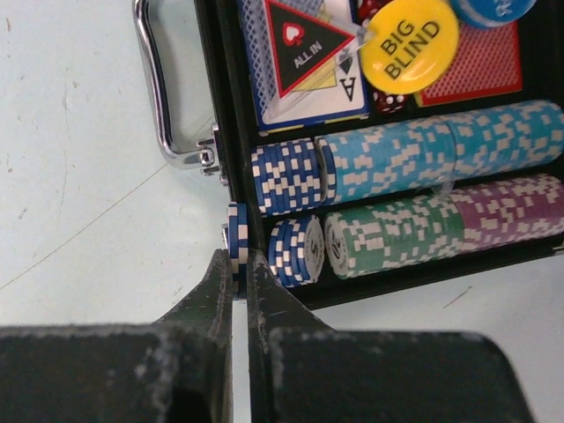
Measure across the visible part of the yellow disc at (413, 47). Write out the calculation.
Physical size ≈ 4.7 cm
Opposite edges: (362, 47), (456, 47)
Size in the image = 456 - 362 = 94 px
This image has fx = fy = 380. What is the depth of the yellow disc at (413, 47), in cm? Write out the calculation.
Depth = focal length × physical size / size in the image = 380 × 4.7 / 94 = 19.0 cm
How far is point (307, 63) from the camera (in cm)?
20.1
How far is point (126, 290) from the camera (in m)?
0.240
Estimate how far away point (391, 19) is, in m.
0.202
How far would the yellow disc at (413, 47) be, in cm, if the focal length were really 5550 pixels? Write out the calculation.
Depth = focal length × physical size / size in the image = 5550 × 4.7 / 94 = 277.5 cm
